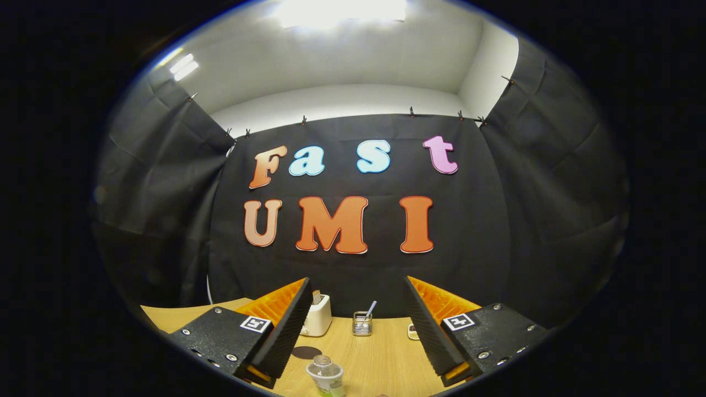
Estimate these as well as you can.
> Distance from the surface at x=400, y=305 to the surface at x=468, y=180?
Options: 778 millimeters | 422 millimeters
778 millimeters
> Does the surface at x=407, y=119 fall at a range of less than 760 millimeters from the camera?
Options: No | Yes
No
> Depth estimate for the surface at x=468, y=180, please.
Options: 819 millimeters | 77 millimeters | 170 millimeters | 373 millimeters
819 millimeters
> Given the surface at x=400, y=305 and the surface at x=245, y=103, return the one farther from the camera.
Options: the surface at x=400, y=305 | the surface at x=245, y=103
the surface at x=245, y=103
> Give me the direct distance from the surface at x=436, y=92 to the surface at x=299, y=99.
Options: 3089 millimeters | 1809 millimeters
1809 millimeters
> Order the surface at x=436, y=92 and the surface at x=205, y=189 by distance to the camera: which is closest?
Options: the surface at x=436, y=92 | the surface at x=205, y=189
the surface at x=205, y=189
